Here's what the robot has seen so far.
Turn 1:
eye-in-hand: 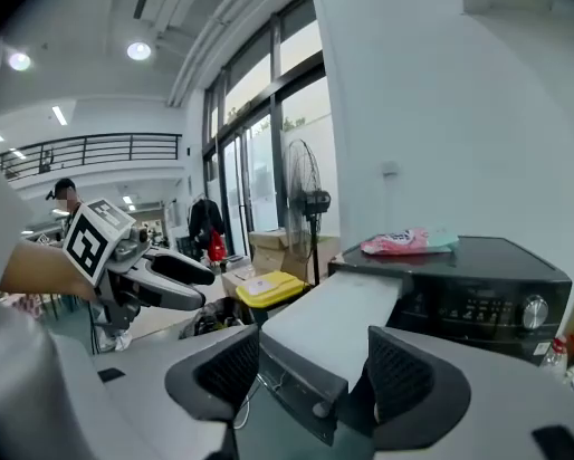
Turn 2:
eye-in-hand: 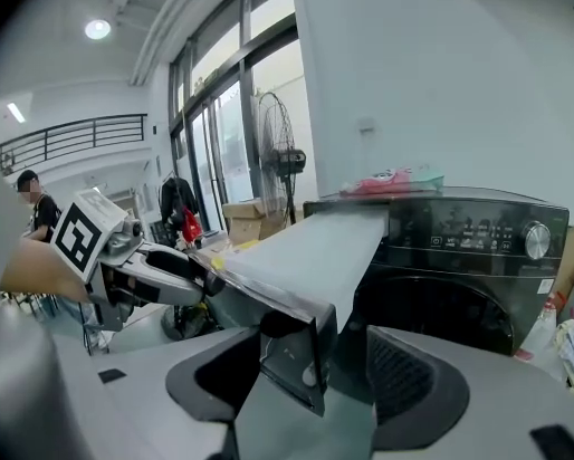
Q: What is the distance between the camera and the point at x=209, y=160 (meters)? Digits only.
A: 2.43
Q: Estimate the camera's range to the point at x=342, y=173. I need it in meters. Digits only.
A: 1.05
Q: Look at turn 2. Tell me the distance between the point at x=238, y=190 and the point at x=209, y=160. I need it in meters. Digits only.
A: 0.77
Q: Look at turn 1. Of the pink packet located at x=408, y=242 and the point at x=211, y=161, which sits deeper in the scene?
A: point at x=211, y=161
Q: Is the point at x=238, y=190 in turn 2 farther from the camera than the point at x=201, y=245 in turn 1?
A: no
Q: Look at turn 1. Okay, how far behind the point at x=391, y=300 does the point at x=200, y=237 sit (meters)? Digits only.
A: 2.51
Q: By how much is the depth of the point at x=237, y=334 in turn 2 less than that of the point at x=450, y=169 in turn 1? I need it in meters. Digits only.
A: 0.59
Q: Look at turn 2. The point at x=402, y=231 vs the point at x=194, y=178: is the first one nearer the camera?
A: yes
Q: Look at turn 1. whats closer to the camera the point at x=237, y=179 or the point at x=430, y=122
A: point at x=430, y=122
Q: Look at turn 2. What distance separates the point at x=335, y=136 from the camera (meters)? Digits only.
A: 1.01
